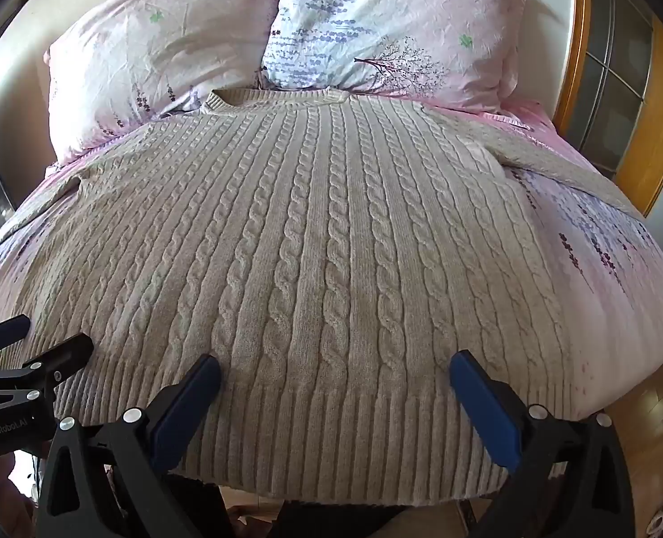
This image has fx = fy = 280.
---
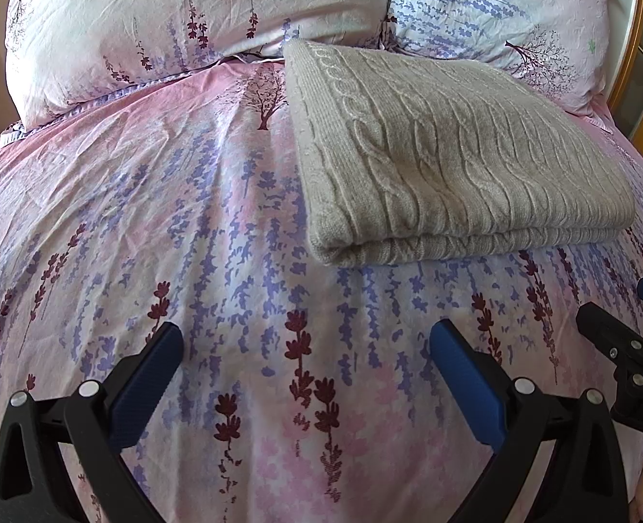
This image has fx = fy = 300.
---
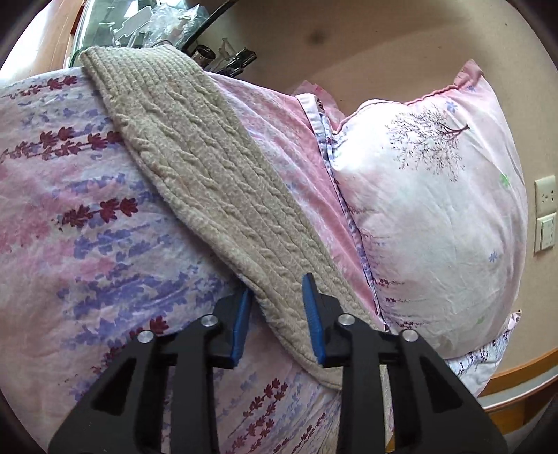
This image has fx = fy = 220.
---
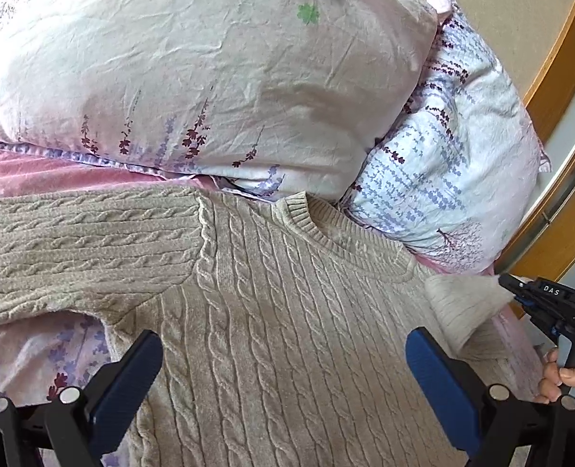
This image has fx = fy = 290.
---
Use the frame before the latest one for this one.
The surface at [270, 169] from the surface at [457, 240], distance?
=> 25.0 centimeters
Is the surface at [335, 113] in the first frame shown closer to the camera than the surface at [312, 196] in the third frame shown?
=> no
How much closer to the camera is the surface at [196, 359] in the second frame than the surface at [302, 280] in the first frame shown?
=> 3.1 centimeters
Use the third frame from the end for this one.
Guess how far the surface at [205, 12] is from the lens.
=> 18.6 centimeters
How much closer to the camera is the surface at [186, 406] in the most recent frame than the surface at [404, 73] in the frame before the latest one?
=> 15.3 centimeters
